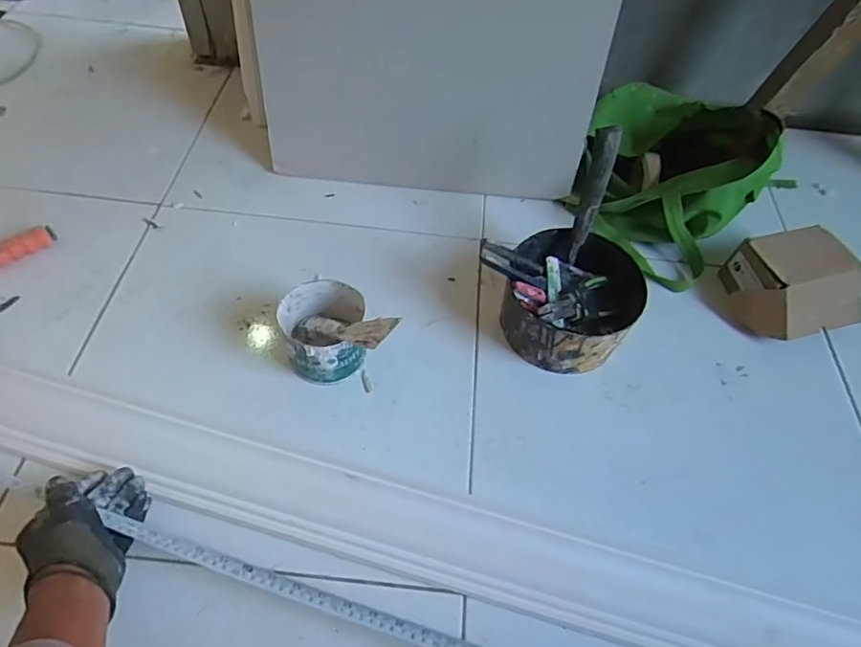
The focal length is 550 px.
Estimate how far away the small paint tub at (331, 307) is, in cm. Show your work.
Edge pixels: (321, 279), (321, 384)
Actual size ≈ 12.9 cm
Size in the image = 384 - 279 = 105 px
Depth = focal length * actual size / size in the image = 550 * 12.9 / 105 = 67.6 cm
